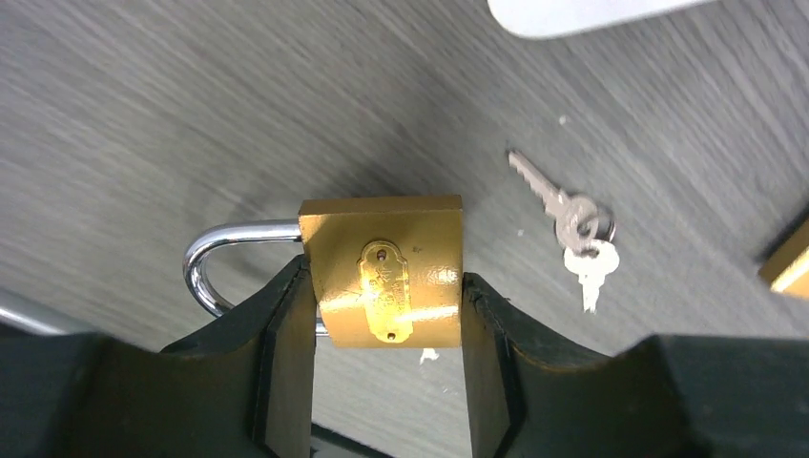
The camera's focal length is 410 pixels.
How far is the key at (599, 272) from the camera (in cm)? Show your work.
Real size ≈ 1.6 cm
Edge pixels: (579, 281), (618, 264)
Size in pixels = √((618 − 579)² + (281 − 264)²) = 43 px
Depth = focal length × real size ÷ size in pixels = 410 × 1.6 ÷ 43 = 15.3 cm
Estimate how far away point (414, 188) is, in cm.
14.7
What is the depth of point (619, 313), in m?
0.183
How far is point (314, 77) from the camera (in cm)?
12.5
